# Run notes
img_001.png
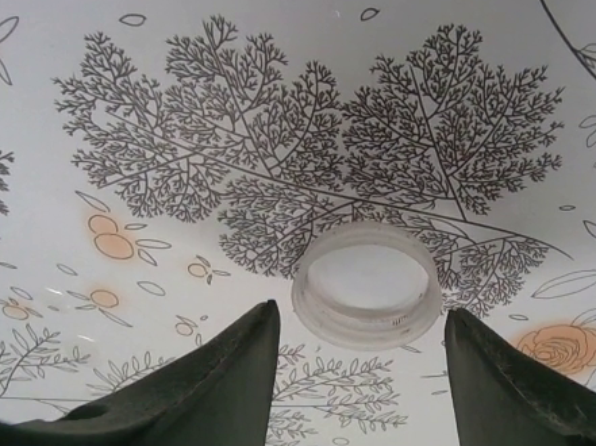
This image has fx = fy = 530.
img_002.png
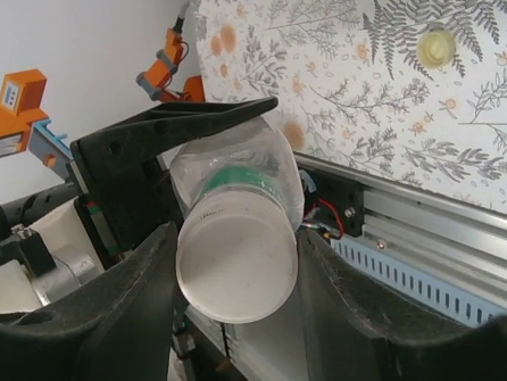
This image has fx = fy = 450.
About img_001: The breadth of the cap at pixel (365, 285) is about 1.7 inches.
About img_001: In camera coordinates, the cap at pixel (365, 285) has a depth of 6.3 inches.
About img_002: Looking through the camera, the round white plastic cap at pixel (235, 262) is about 5.3 inches away.
